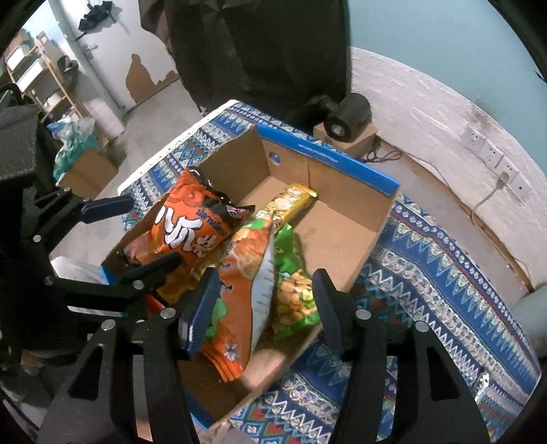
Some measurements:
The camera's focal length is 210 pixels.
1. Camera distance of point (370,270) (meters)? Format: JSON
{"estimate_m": 0.254}
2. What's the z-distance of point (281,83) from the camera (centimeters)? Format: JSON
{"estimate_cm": 54.1}
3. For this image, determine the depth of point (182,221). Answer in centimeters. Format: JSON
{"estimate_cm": 20.6}
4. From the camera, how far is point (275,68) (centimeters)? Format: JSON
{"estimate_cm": 48.8}
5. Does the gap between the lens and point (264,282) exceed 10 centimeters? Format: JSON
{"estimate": true}
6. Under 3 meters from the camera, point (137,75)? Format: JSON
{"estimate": true}
